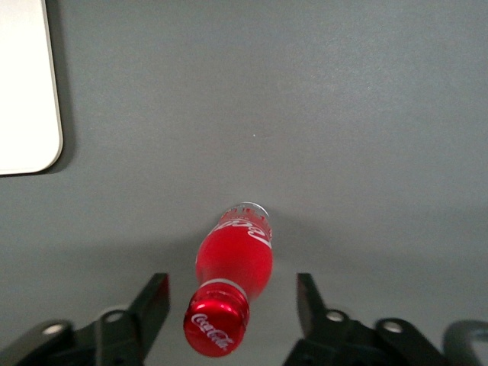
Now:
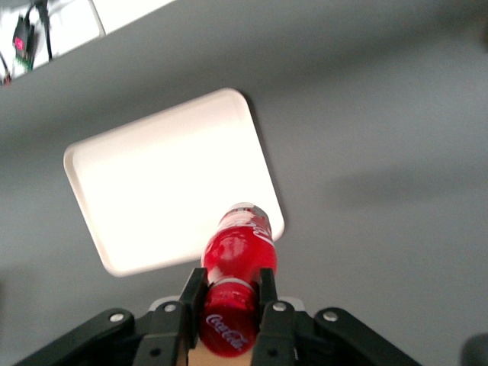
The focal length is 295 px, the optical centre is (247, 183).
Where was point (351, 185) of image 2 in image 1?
[177, 101]
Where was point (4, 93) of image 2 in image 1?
out of view
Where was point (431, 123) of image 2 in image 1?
[309, 28]
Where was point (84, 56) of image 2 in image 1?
out of view
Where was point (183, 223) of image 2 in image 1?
out of view
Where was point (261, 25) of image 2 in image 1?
out of view
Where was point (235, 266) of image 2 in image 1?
moved
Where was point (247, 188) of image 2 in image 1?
[13, 72]
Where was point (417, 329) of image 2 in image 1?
[240, 356]
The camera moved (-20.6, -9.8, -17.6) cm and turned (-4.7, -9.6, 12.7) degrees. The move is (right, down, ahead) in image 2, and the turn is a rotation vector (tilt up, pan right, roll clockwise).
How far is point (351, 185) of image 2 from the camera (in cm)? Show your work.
Match in image 1: (177, 101)
Lens distortion: small
Without the rotation = (177, 101) rotated by (4.7, 9.6, -12.7) degrees = (208, 89)
Shift in x = 208 − 351 = -143 px
Pixels from centre = 208 − 247 = -39 px
Depth = (focal length × move right − pixels from centre × move ahead) / shift = (295 × (-20.6) − (-39) × (-17.6)) / (-143) = (-6077 − 686.4) / (-143) = -6763.4 / (-143) = 47.3 cm
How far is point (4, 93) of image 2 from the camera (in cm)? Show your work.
Match in image 1: out of view, so can't triangulate
Depth ≈ 55.1 cm
